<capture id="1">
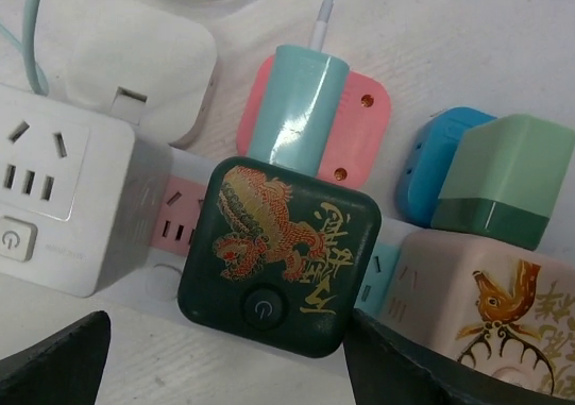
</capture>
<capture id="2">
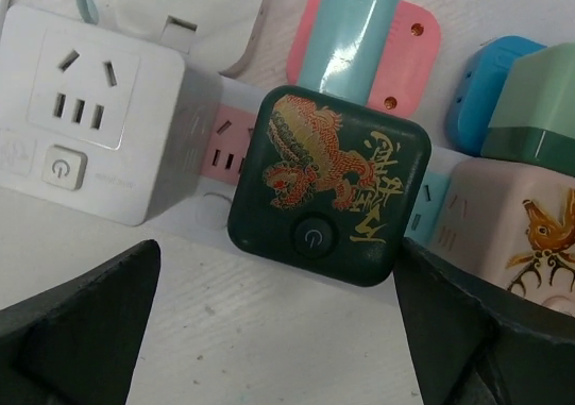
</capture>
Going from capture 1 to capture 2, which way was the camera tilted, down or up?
Down.

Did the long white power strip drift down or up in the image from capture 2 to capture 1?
Down.

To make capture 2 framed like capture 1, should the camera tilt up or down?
Up.

